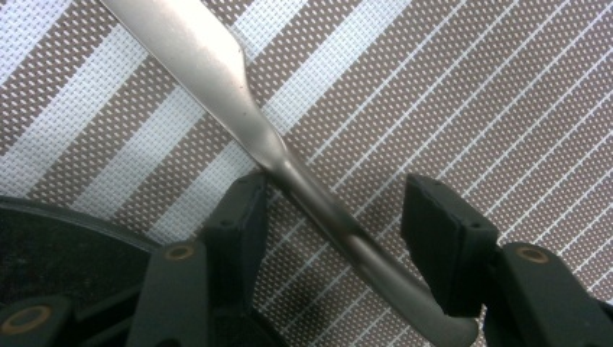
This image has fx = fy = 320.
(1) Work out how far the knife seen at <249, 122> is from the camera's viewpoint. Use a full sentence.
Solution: From the look of it, the knife seen at <249, 122> is 0.098 m from the camera.
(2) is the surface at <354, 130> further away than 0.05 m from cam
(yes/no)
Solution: Yes.
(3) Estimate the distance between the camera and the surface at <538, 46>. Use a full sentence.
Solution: The surface at <538, 46> lies at roughly 0.110 m from the camera.
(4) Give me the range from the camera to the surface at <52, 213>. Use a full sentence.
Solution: From the viewpoint of this photo, the surface at <52, 213> is 0.078 m away.
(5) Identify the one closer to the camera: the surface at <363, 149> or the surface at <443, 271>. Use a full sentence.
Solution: Depth-wise, of the surface at <363, 149> and the surface at <443, 271>, the nearer is the surface at <443, 271>.
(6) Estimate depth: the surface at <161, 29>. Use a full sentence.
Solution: From the viewpoint of this photo, the surface at <161, 29> is 0.091 m away.
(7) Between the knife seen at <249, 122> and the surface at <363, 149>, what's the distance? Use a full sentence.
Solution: A straight line from the knife seen at <249, 122> to the surface at <363, 149> would be 0.040 m long.
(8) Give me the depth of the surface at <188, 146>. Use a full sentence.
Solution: The surface at <188, 146> has a depth from the camera of 0.101 m.
